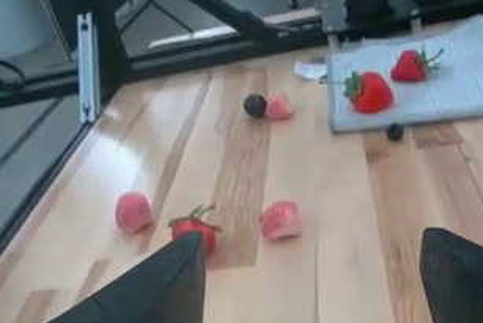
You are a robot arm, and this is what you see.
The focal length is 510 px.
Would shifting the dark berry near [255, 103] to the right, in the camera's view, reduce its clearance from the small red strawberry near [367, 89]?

yes

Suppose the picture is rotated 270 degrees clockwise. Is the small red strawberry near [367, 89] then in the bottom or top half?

top

